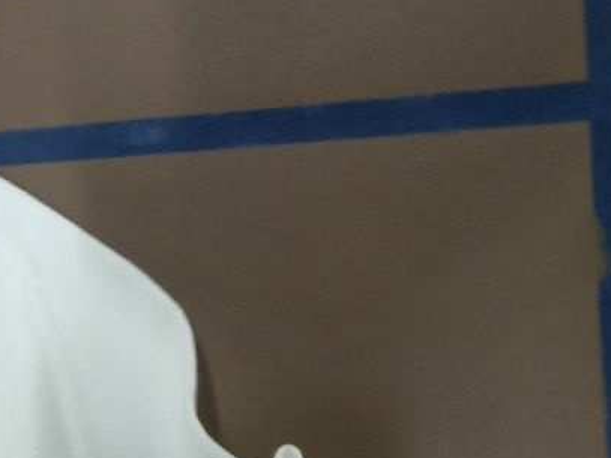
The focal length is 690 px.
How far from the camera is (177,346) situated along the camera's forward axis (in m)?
0.194

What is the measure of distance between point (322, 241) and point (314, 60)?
0.160ft

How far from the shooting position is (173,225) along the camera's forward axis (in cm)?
19.2

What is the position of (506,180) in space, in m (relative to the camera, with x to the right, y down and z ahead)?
(0.052, -0.013, 0.186)

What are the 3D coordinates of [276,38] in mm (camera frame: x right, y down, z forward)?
(-8, -51, 183)

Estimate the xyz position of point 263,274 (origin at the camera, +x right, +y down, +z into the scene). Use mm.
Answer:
(-12, 12, 193)

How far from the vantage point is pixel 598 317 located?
0.191m

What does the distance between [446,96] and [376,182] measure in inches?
1.14

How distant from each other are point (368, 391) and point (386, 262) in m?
0.036

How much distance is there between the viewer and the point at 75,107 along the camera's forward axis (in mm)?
188

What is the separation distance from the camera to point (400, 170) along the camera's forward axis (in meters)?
0.187

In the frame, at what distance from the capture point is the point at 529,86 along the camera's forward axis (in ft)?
0.598

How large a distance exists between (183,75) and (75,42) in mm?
32

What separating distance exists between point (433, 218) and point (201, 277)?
0.065 metres

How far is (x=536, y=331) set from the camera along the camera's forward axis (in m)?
0.192

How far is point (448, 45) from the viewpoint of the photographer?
18.2cm

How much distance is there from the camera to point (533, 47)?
0.593 feet

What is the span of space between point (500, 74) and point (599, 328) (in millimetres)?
71
